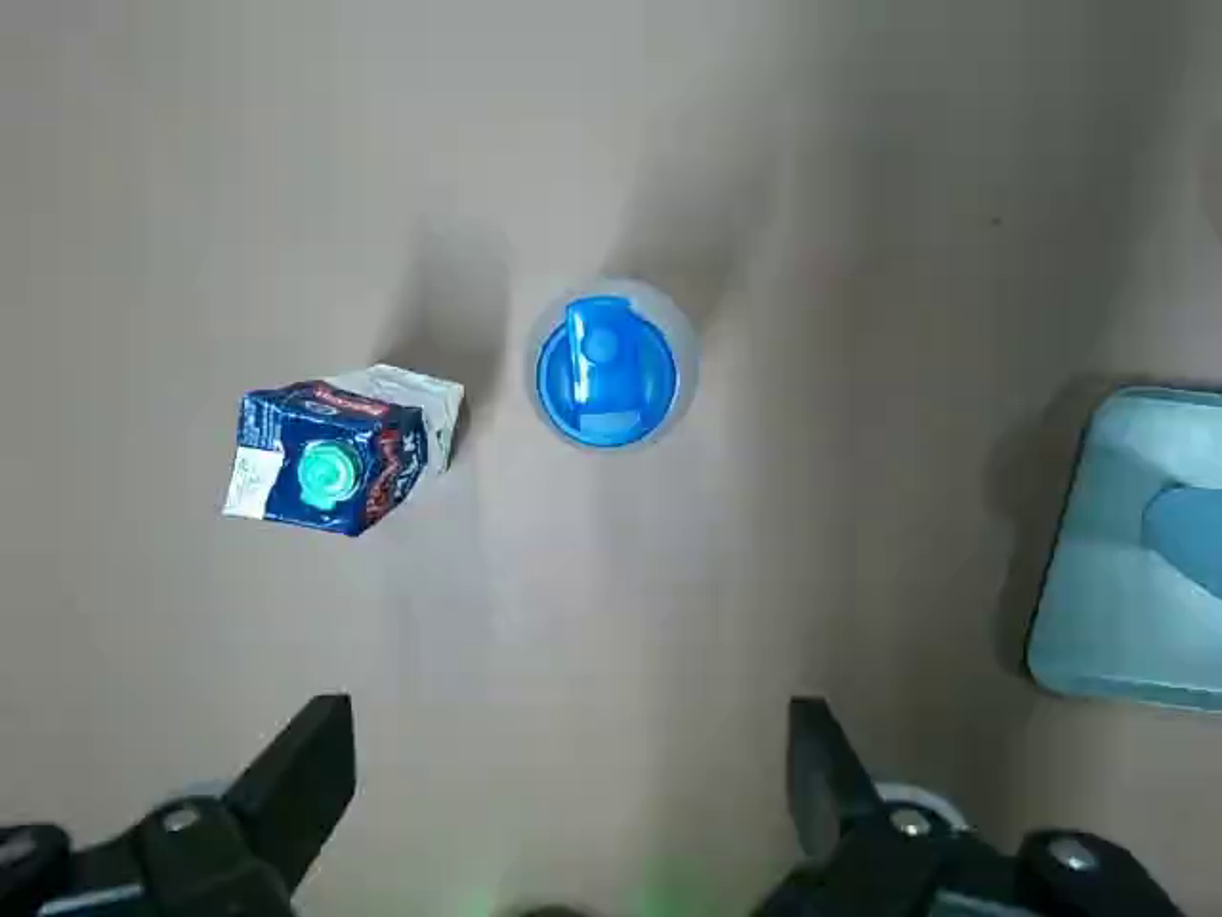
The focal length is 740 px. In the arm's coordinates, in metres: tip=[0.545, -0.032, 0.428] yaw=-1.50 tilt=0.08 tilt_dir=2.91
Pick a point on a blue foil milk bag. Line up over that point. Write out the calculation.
Blue foil milk bag: pixel (333, 449)
Where the gripper would land: (625, 424)
Offset right in the picture ≈ -0.151 m
Offset up in the picture ≈ 0.014 m (as if seen from straight overhead; perspective puts the point's pixel below the landing spot)
Picture right, in the arm's axes = (cos(yaw), sin(yaw)) = (cos(-1.50), sin(-1.50)) = (0.071, -0.997)
Picture up, in the arm's axes = (-sin(yaw), cos(yaw)) = (0.997, 0.071)
Move = offset right × picture right + offset up × picture up = -0.151 × (0.071, -0.997) + 0.014 × (0.997, 0.071) = (0.003, 0.152) m
New position = tip + move = (0.545, -0.032) + (0.003, 0.152) = (0.548, 0.120) m
Length of the move = √(0.003² + 0.152²) = 0.152 m
Lined up already (within 0.02 m)? 0.152 ≥ 0.02, so no
